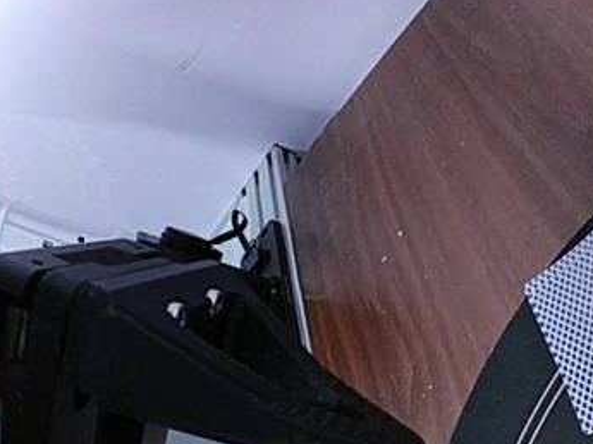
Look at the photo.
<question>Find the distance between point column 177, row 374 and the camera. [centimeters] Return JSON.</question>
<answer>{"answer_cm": 10.7}</answer>
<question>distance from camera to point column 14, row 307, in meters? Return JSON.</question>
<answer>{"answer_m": 0.114}</answer>
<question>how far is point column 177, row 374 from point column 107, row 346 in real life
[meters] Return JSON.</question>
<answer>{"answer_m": 0.015}</answer>
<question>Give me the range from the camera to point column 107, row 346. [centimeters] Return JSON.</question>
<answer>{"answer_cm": 10.5}</answer>
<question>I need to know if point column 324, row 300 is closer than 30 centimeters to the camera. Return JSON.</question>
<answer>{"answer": false}</answer>
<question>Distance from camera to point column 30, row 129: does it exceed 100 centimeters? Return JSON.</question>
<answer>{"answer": false}</answer>
